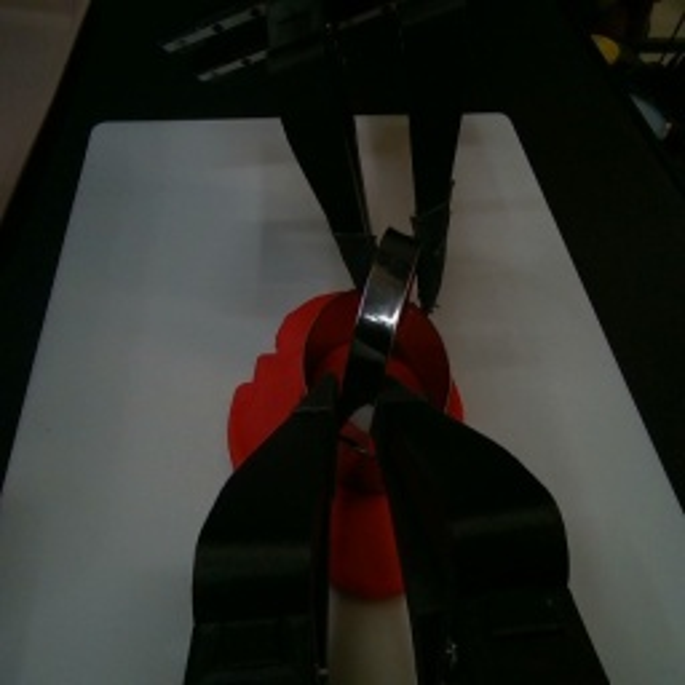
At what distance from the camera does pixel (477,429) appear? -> 15.8 centimeters from the camera.
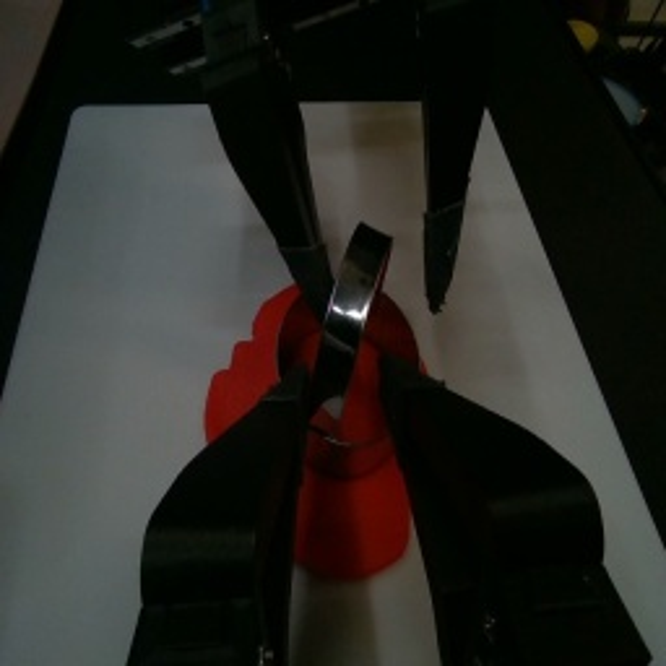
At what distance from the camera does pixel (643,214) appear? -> 21.7 centimeters from the camera.
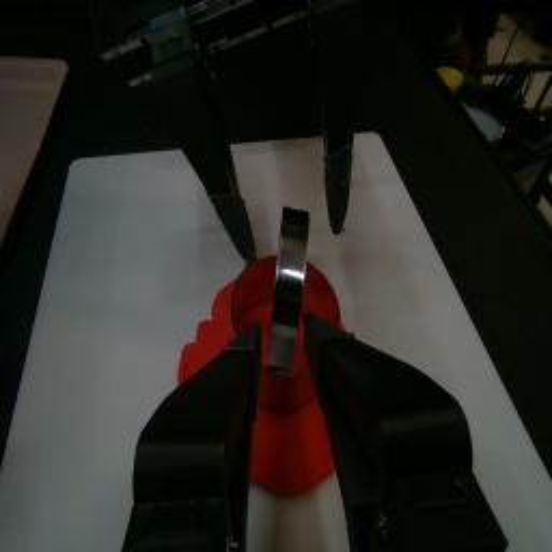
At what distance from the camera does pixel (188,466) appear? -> 7.0 centimeters from the camera.
